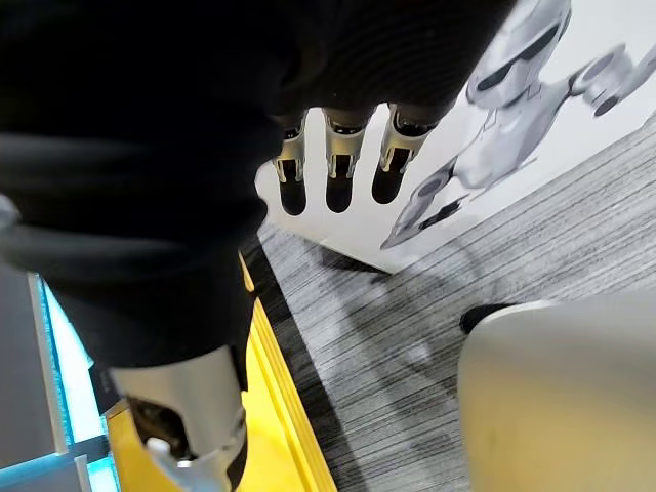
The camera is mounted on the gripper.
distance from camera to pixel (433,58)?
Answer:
It's 6.1 cm away.
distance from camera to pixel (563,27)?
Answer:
It's 19.5 cm away.
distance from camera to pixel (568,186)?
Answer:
It's 49.2 cm away.
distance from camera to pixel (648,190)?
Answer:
It's 44.3 cm away.
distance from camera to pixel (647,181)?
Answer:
It's 44.5 cm away.
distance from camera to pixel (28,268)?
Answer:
It's 5.2 cm away.
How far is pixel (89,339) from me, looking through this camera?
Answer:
I'd estimate 6.1 cm.
